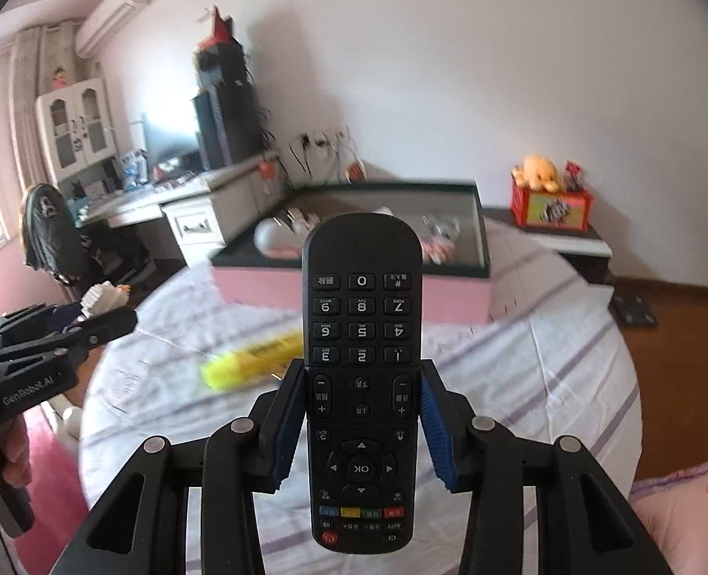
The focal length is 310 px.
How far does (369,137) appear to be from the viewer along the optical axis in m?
1.240

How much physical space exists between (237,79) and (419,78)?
2.594ft

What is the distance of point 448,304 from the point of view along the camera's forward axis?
0.791ft

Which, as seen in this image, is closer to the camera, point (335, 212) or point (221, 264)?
point (221, 264)

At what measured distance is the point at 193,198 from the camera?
1019 millimetres

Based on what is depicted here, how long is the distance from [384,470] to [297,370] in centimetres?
4.8

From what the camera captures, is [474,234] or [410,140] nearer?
[474,234]

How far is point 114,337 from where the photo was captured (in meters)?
0.141

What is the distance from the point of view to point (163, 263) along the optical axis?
7.017ft

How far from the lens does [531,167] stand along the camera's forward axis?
0.958 metres

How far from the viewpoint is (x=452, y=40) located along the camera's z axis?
35.06 inches

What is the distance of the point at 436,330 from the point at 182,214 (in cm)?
116.2

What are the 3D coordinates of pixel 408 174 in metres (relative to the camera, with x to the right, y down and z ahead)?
(0.244, -0.508, 1.291)

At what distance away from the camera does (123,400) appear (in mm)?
211

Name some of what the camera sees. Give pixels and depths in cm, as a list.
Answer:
- black remote control [362, 349]: 10.4 cm
- orange plush [537, 172]: 94.4 cm
- yellow highlighter [252, 356]: 23.2 cm

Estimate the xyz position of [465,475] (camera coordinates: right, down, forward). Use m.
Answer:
(0.026, 0.045, 0.059)

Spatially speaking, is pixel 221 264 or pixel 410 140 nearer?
pixel 221 264

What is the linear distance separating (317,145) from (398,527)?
1.450 meters
